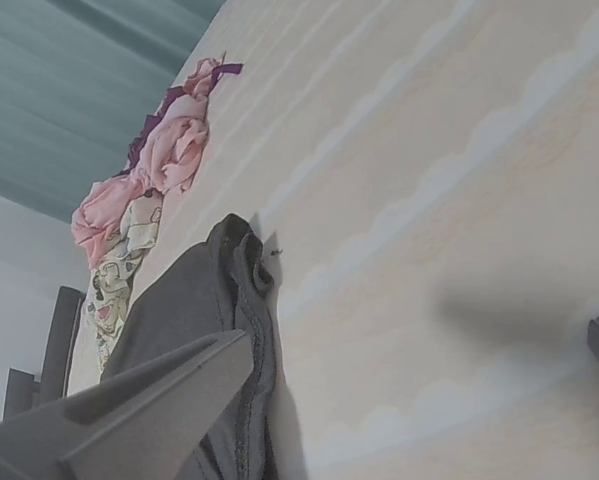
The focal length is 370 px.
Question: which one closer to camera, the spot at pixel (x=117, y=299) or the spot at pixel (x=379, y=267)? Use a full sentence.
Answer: Of the spot at pixel (x=117, y=299) and the spot at pixel (x=379, y=267), the shallower in depth is the spot at pixel (x=379, y=267).

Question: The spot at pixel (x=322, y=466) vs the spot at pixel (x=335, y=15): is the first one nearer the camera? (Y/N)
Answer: Y

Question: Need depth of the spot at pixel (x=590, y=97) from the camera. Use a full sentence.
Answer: In this image, the depth of the spot at pixel (x=590, y=97) is roughly 8.4 cm.

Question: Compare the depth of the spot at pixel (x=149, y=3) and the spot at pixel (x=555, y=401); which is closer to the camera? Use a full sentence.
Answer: Comparing the spot at pixel (x=149, y=3) with the spot at pixel (x=555, y=401), the nearer to the camera is the spot at pixel (x=555, y=401).

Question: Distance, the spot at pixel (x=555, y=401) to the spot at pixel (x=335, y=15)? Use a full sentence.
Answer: In the real scene, the spot at pixel (x=555, y=401) and the spot at pixel (x=335, y=15) are separated by 30.4 cm, point to point.

